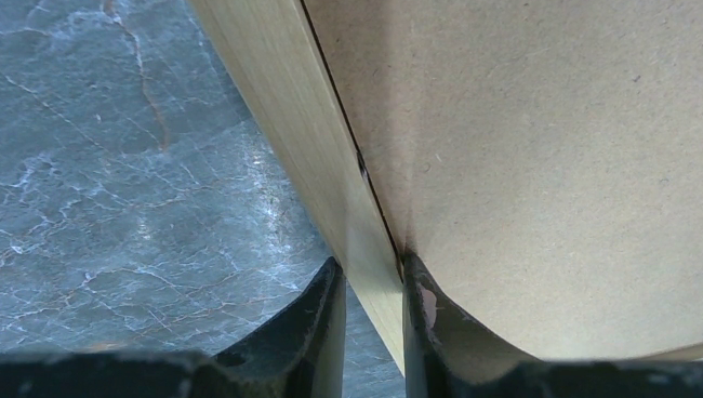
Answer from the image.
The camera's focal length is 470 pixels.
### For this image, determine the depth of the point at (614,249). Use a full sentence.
As far as I can tell, the point at (614,249) is 16 cm from the camera.

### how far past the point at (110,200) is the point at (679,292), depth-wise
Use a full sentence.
Relative to the point at (110,200), the point at (679,292) is further back by 7 cm.

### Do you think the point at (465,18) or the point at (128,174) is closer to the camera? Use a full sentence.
In the depth comparison of the point at (465,18) and the point at (128,174), the closer one is the point at (465,18).

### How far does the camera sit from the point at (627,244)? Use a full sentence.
The z-distance from the camera to the point at (627,244) is 16 cm.

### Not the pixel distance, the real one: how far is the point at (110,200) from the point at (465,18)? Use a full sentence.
The distance separating the point at (110,200) and the point at (465,18) is roughly 10 cm.

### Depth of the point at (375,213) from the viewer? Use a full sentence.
The depth of the point at (375,213) is 13 cm.

